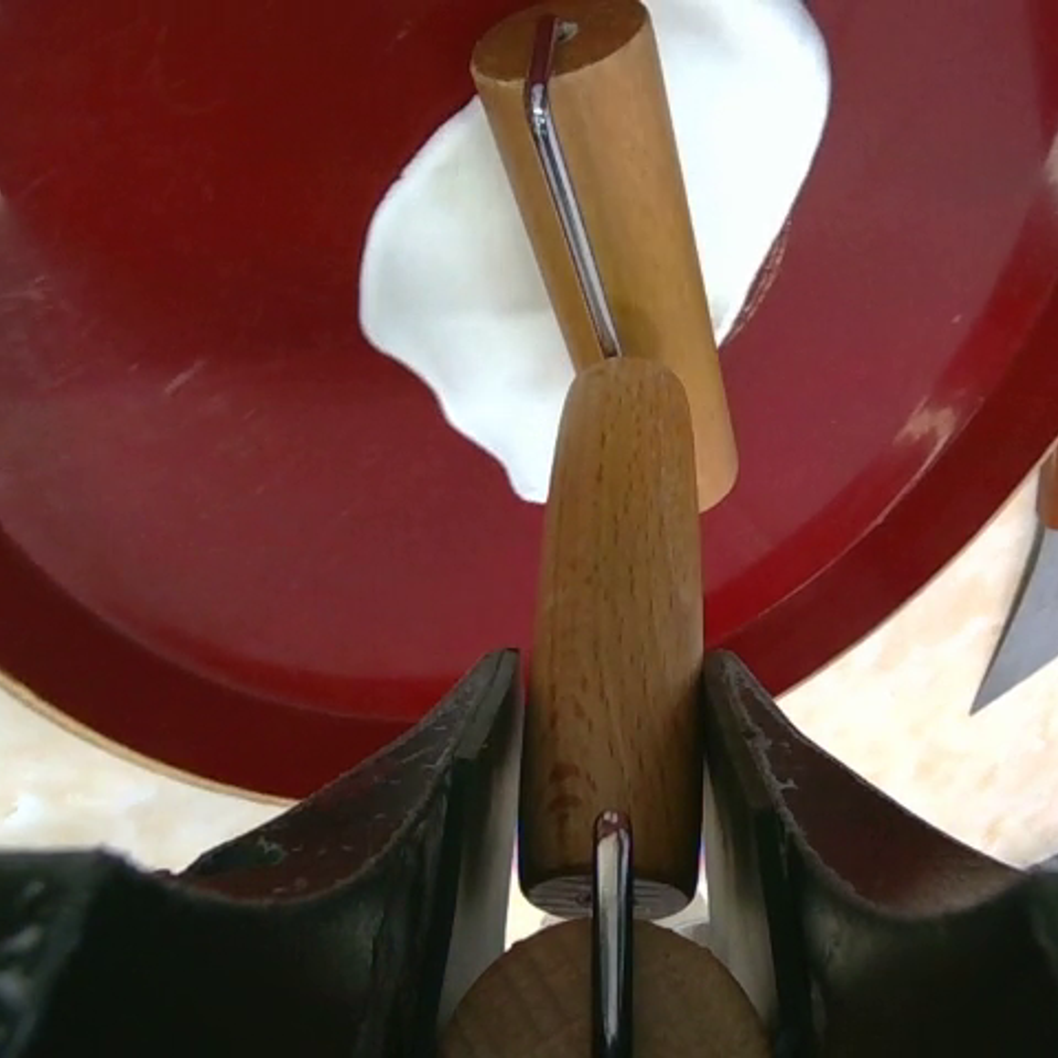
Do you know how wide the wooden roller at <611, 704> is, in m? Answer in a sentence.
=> To grasp the wooden roller at <611, 704>, the gripper must open about 0.024 m.
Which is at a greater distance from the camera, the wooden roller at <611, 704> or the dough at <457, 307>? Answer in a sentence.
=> Looking at the wooden roller at <611, 704> and the dough at <457, 307>, the one further back is the dough.
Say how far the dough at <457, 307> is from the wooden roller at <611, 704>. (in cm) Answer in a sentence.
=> The distance of the dough at <457, 307> from the wooden roller at <611, 704> is about 10.3 cm.
